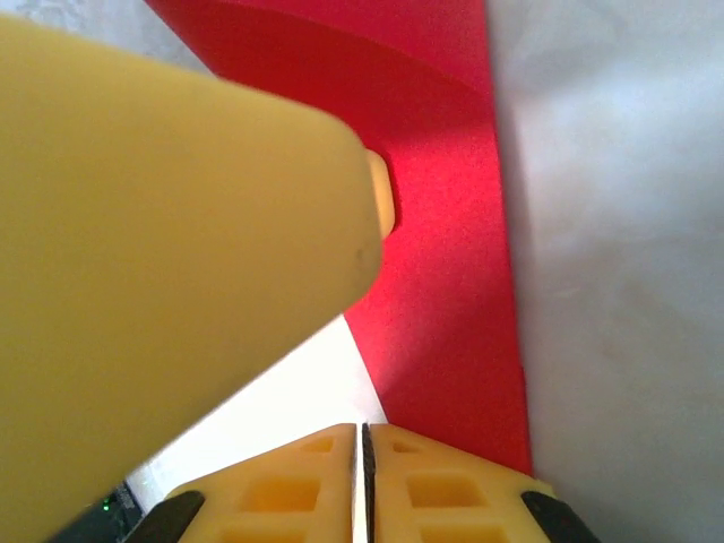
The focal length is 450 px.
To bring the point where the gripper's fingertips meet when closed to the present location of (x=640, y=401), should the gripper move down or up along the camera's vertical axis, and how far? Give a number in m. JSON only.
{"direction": "up", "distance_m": 0.019}

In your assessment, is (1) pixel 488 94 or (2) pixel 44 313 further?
(1) pixel 488 94

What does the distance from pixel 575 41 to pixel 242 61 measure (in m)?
0.06

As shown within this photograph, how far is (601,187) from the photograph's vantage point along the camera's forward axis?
55mm

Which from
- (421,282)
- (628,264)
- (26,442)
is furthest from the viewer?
(421,282)

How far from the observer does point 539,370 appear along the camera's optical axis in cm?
6.6

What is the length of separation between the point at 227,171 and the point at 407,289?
55mm

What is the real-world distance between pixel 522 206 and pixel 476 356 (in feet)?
0.08

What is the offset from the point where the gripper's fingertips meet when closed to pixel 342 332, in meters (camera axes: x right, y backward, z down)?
(-0.005, -0.008, -0.023)

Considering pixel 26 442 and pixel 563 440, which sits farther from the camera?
pixel 563 440

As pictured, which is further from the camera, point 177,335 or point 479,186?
point 479,186

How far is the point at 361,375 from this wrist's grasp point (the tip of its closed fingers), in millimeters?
15

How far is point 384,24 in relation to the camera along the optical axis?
0.07 m

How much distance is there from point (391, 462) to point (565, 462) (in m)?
0.03

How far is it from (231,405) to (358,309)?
9.2 centimetres

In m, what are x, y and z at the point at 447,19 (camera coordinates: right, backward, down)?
(0.012, -0.063, -0.036)

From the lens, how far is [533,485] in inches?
2.55

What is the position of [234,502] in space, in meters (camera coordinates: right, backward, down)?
(-0.018, -0.061, 0.031)

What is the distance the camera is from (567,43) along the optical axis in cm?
5.4

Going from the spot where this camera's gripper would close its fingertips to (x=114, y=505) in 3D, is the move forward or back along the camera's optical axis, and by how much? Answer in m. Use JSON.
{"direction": "forward", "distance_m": 0.272}

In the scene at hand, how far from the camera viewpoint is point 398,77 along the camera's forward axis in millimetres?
68

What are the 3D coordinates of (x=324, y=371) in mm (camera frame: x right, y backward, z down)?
(-9, -111, 24)

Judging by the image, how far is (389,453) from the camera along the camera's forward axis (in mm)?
75

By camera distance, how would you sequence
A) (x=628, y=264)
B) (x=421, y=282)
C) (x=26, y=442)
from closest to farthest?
(x=26, y=442) < (x=628, y=264) < (x=421, y=282)

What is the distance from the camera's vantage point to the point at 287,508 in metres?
0.07

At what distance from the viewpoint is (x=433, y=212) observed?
0.07 m

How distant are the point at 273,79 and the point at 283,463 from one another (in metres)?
0.07
